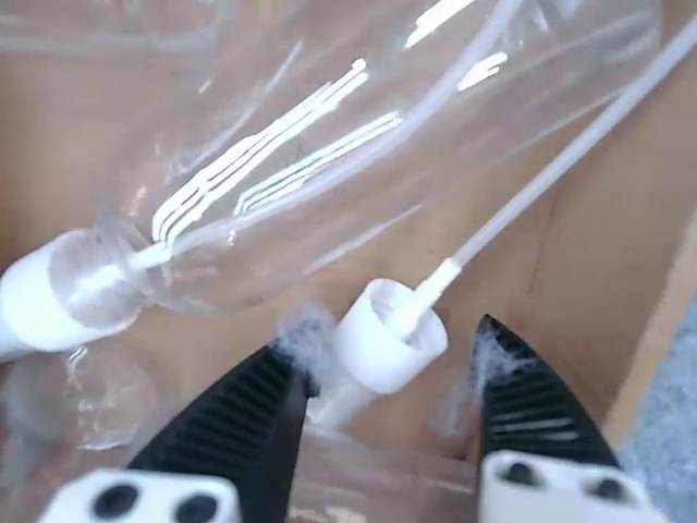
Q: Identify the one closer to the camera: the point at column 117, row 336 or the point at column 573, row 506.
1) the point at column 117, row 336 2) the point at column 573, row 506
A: 2) the point at column 573, row 506
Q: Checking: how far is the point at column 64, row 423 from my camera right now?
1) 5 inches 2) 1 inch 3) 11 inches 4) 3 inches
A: 1) 5 inches
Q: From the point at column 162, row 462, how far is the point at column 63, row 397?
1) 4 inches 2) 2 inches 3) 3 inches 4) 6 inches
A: 3) 3 inches
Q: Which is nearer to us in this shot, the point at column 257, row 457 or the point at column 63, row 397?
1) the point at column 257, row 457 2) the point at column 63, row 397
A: 1) the point at column 257, row 457
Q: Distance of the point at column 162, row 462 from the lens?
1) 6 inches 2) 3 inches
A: 2) 3 inches
